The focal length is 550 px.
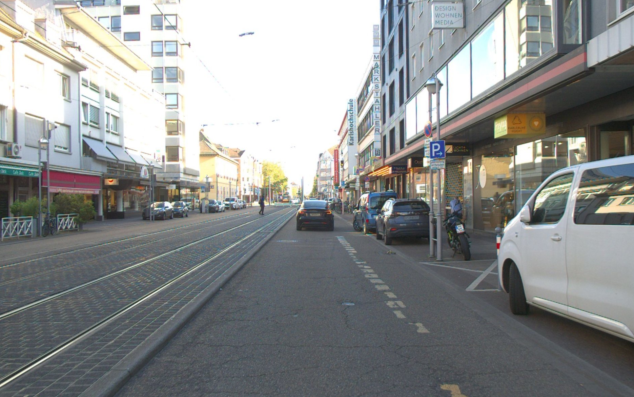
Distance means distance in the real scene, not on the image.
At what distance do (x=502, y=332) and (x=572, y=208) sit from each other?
1.62m

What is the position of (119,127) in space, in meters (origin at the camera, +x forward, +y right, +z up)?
(48.46, -17.43, 5.95)

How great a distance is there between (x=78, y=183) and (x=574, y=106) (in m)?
30.8

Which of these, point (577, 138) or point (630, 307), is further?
point (577, 138)

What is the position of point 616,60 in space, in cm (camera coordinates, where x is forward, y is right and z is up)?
(917, 507, 222)

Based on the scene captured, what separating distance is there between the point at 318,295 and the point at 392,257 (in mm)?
6654

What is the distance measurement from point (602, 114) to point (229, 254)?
973cm

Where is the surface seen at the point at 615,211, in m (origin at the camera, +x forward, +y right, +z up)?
(5.15, 2.82, -0.11)

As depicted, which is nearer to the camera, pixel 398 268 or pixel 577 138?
pixel 398 268

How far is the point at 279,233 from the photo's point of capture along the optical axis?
24809mm

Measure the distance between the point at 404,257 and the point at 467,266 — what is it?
8.81 ft

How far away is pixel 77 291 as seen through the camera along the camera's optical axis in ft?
29.6

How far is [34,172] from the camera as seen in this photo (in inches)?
1151

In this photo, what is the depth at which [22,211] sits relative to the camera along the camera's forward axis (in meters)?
26.4

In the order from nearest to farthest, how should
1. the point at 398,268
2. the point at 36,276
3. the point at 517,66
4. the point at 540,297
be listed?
the point at 540,297 → the point at 36,276 → the point at 398,268 → the point at 517,66

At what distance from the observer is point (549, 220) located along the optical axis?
6635mm

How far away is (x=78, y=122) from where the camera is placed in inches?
1523

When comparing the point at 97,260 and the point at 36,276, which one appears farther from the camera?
the point at 97,260

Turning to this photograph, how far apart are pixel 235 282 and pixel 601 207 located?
262 inches

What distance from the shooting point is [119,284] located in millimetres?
9665

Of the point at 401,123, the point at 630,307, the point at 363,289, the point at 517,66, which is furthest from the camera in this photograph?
the point at 401,123

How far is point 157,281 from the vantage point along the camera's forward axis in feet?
32.8

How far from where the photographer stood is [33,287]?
31.3 ft
